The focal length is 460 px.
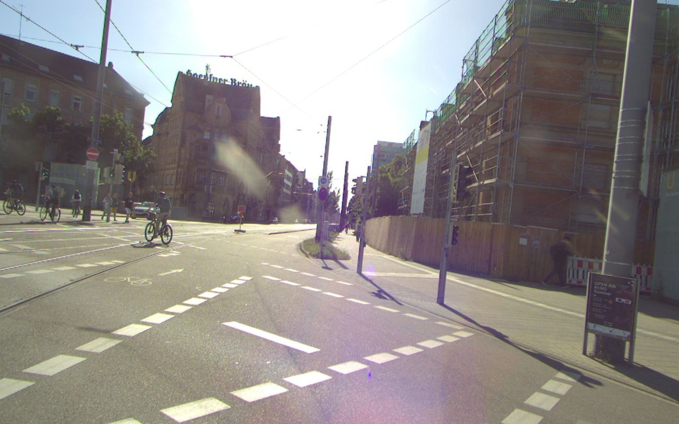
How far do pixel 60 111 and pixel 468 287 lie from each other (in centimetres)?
6467

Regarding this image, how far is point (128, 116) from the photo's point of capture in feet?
222

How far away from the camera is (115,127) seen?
5734 centimetres

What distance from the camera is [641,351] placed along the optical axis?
758cm

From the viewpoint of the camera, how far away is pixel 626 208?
22.7 ft

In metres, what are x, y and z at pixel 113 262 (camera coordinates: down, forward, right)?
(1.11, 10.59, -5.15)

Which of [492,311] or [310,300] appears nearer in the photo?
[310,300]

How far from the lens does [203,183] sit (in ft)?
247

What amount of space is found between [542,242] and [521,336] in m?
10.4

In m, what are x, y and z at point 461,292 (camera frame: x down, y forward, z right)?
(2.14, 12.70, 3.38)

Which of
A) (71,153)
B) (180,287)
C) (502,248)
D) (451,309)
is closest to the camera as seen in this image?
(180,287)

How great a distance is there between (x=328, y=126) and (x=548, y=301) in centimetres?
1789

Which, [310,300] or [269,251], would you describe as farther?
[269,251]

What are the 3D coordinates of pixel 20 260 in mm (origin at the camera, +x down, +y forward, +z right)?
(943, 9282, -6351)

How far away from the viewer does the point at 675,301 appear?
45.0ft

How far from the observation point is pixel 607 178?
842 inches

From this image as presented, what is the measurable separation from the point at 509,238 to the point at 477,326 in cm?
977

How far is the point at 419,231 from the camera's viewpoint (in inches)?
841

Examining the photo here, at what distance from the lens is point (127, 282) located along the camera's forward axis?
821cm

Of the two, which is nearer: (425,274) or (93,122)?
(425,274)

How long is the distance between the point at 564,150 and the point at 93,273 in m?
19.9

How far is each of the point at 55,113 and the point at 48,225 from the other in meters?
40.9

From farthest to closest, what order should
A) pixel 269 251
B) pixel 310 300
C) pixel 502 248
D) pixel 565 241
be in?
pixel 269 251
pixel 502 248
pixel 565 241
pixel 310 300
